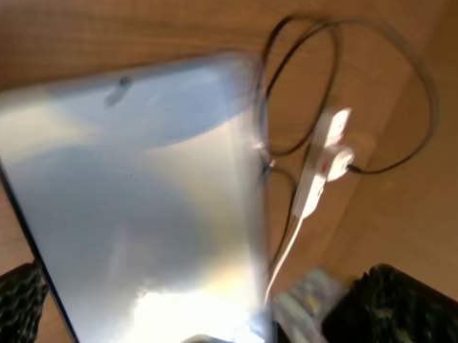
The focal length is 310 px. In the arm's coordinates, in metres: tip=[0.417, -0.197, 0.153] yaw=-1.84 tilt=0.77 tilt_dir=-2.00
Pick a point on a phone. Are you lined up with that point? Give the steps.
Phone: at (124, 148)
Going straight down, the gripper lands at: (161, 252)
Offset right in the picture ≈ -0.003 m
Offset up in the picture ≈ 0.037 m
Picture right, in the arm's axes = (cos(yaw), sin(yaw)) = (cos(-1.84), sin(-1.84)) = (-0.266, -0.964)
Picture up, in the arm's axes = (-sin(yaw), cos(yaw)) = (0.964, -0.266)
Move = offset right × picture right + offset up × picture up = -0.003 × (-0.266, -0.964) + 0.037 × (0.964, -0.266) = (0.036, -0.007) m
Goal = tip + move = (0.417, -0.197) + (0.036, -0.007) = (0.453, -0.204) m
Length of the move = √(0.036² + (-0.007)²) = 0.037 m
Lined up (within 0.02 m)? 0.037 ≥ 0.02, so no
